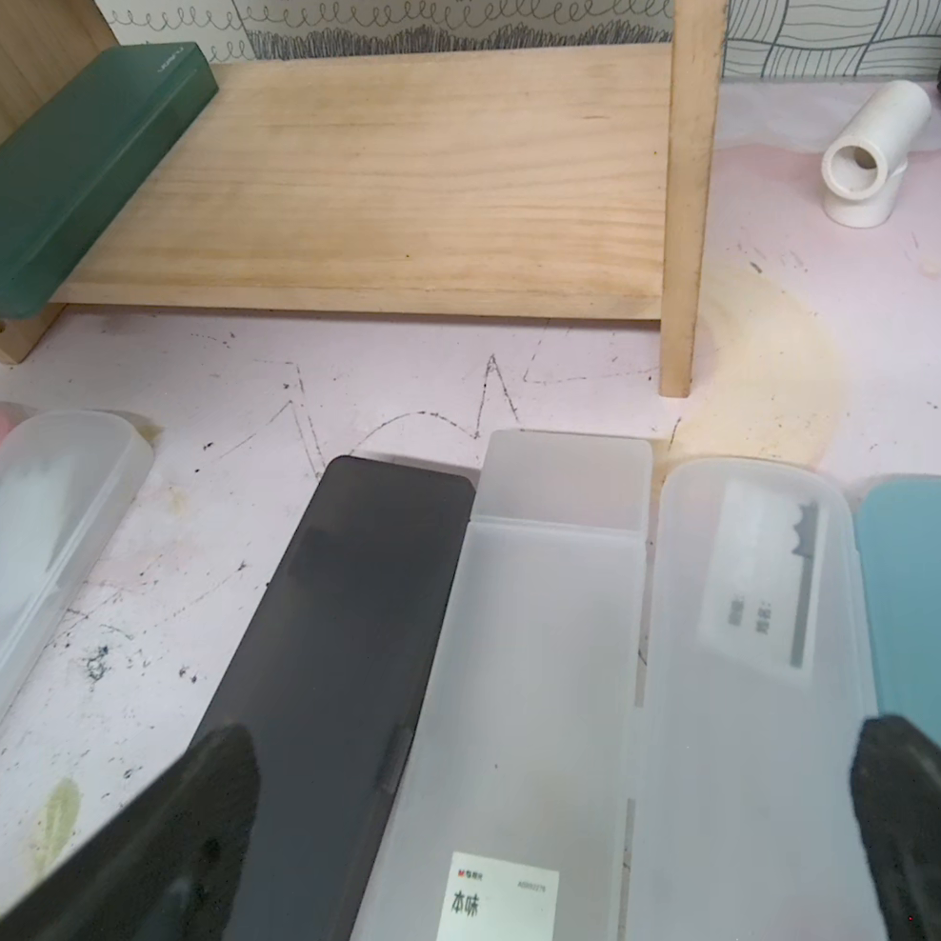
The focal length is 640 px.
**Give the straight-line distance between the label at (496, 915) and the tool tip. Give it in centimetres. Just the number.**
12

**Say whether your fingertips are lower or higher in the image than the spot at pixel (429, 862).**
higher

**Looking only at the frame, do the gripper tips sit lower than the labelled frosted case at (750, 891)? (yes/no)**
no

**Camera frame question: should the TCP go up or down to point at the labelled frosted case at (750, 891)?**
down

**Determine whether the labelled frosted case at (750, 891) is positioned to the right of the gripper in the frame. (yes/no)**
yes

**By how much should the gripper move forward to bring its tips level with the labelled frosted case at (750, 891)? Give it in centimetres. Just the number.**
4

